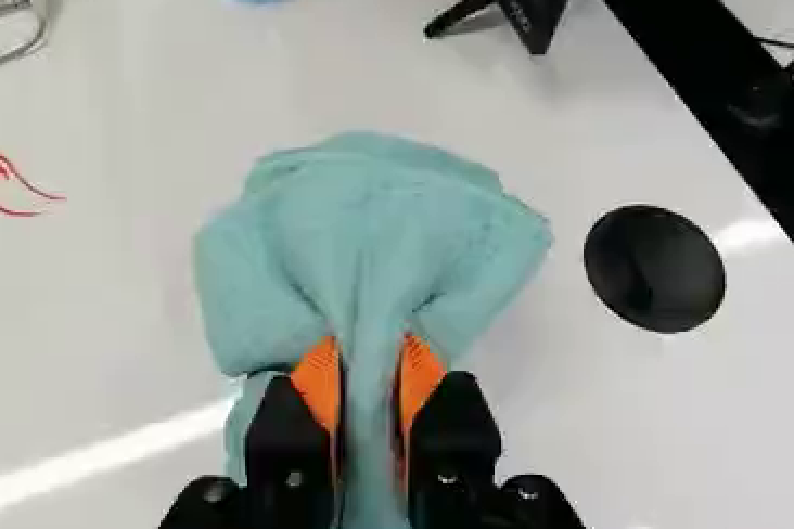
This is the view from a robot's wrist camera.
What's the minimum gripper opening that fits around the flat black disc located at (656, 269) in cm? Just the number. 9.0
What distance is the glossy white table located at (85, 356) from the camera at in cm? Just the number. 31.8
